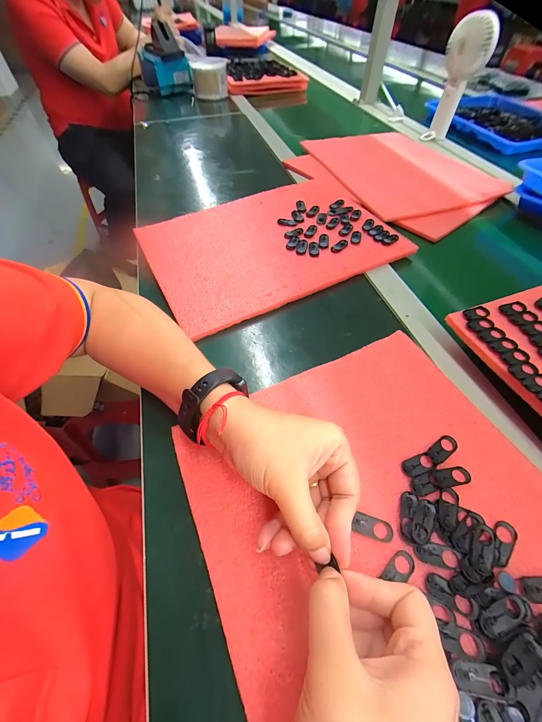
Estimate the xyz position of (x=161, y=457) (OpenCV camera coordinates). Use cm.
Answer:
(-9.5, 8.4, 25.7)

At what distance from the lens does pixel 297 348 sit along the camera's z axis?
32.9cm

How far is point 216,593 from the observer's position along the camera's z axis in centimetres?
19.8

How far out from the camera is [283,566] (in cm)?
20.7

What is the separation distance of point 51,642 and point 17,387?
165 mm

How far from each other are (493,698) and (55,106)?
1.861m

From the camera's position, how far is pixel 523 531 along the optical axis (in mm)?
215

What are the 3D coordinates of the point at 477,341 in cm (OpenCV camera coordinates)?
(19.9, -1.9, 28.1)

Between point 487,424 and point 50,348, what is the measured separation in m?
0.381

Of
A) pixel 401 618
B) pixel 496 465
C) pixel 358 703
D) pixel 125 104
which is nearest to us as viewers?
pixel 358 703

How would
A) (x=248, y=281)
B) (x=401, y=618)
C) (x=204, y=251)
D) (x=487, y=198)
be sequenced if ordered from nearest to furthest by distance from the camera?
(x=401, y=618)
(x=248, y=281)
(x=204, y=251)
(x=487, y=198)

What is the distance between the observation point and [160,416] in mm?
275

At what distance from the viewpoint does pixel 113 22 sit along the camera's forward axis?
4.021 feet

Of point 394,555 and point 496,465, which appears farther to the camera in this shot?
point 496,465

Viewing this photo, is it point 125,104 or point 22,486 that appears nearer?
point 22,486

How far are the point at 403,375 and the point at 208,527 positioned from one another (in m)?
0.224

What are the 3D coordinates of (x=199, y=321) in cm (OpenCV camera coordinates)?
(-8.2, -4.6, 34.1)

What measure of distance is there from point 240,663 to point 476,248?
0.810 metres

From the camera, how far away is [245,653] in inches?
7.10

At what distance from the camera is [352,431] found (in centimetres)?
26.3

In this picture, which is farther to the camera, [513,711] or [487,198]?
[487,198]

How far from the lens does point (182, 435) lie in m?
0.264

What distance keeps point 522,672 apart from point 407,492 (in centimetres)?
10.4
